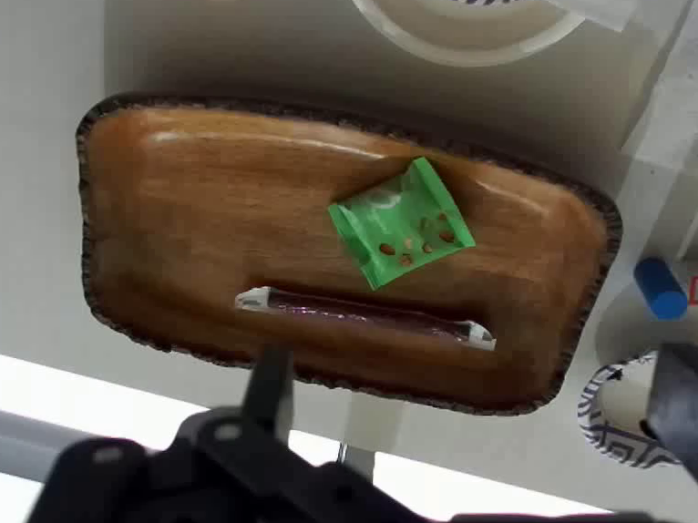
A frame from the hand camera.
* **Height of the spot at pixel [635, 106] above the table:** 0.0 cm
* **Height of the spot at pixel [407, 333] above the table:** 2.7 cm
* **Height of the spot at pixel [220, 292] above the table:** 2.2 cm
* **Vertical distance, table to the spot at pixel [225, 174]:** 1.7 cm
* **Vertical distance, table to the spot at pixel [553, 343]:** 4.1 cm
